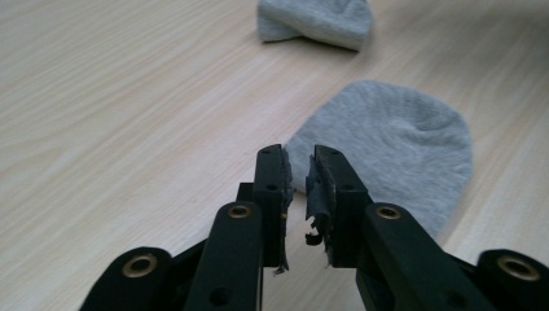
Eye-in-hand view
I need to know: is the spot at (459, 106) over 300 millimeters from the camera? No
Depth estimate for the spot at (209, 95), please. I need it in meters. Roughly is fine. I'd estimate 0.19 meters.
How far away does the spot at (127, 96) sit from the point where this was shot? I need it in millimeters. The camera is 190 millimeters from the spot at (127, 96).
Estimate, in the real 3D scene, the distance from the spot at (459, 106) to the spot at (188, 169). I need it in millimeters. Just about 169 millimeters.
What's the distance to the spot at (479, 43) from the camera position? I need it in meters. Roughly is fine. 0.21 meters from the camera.
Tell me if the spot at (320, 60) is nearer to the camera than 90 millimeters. No
